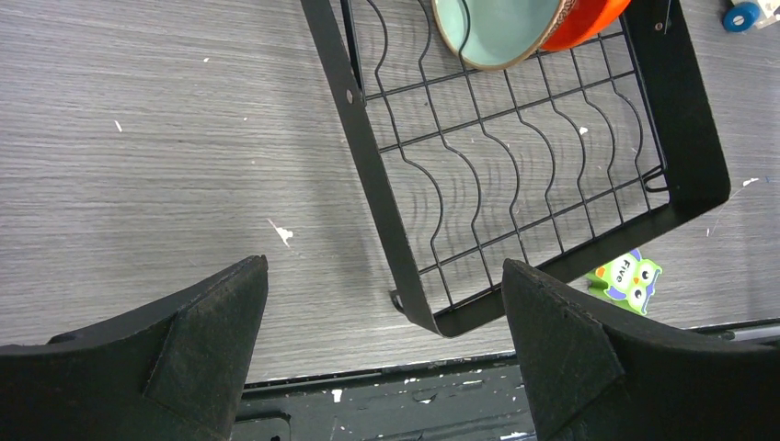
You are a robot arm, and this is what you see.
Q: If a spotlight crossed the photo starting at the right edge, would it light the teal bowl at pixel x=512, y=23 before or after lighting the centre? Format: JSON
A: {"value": "before"}
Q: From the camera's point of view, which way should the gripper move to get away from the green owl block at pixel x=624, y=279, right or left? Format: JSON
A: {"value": "left"}
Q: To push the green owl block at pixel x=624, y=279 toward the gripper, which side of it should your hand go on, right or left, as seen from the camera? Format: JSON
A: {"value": "right"}
